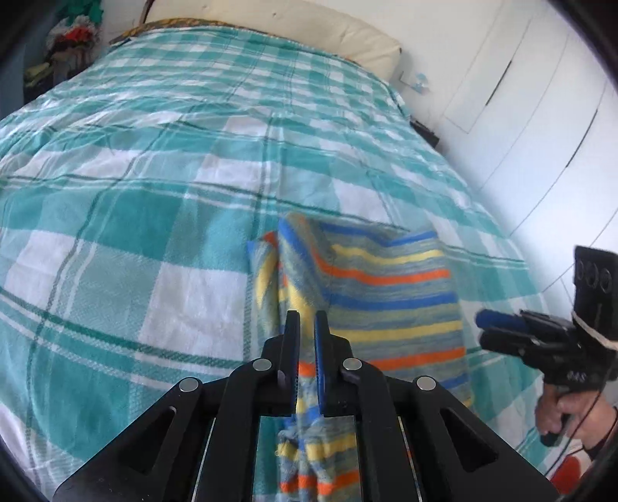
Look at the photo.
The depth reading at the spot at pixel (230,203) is 9.0 inches.
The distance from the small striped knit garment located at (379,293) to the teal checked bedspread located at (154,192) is 9.2 inches.
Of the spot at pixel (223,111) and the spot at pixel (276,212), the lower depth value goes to the spot at pixel (276,212).
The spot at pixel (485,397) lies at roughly 7.0 inches from the camera.
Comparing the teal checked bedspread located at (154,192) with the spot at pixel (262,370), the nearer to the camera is the spot at pixel (262,370).
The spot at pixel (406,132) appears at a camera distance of 32.4 inches.
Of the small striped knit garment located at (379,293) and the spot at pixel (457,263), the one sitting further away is the spot at pixel (457,263).
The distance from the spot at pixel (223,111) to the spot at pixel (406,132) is 29.7 inches.
